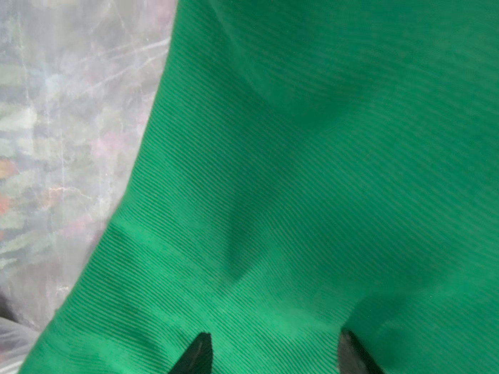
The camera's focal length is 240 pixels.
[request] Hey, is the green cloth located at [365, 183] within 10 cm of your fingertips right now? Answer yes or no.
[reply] Yes
